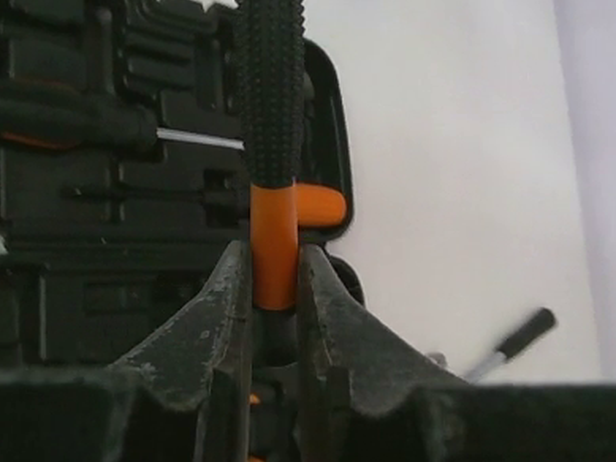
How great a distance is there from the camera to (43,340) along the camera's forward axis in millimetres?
274

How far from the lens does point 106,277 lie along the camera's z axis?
0.300m

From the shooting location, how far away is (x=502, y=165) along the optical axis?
25.19 inches

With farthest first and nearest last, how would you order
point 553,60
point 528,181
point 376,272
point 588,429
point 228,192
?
point 553,60 → point 528,181 → point 376,272 → point 228,192 → point 588,429

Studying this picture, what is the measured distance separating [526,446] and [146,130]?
0.310 meters

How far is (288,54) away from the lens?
4.42 inches

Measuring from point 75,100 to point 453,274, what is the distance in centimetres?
36.2

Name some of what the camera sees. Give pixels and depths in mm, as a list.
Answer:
- slim black-and-orange screwdriver (268, 78): 114 mm

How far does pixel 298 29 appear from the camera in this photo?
0.365 feet

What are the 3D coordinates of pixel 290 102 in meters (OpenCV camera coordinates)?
(-0.003, -0.025, 0.117)

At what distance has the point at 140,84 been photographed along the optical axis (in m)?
0.333

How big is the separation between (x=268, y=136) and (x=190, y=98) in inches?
9.73

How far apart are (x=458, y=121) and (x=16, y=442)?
0.599 meters

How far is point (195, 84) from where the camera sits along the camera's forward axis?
1.188 ft

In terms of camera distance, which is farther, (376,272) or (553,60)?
(553,60)

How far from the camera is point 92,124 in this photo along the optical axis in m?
0.300

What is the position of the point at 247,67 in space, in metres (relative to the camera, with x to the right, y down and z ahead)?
(-0.011, -0.031, 0.114)

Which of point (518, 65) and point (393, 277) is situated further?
point (518, 65)
